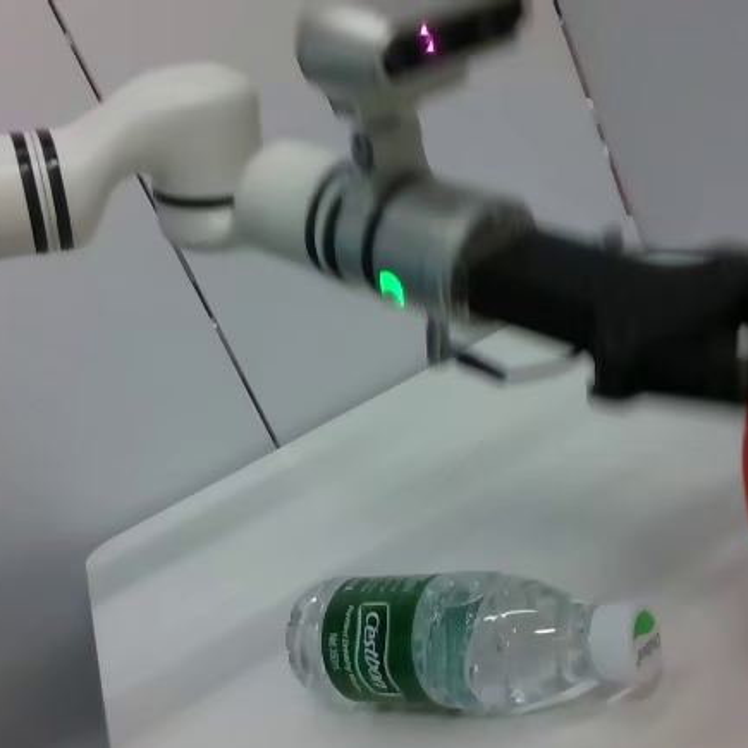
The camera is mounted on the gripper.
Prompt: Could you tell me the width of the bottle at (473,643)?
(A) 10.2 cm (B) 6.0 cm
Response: B

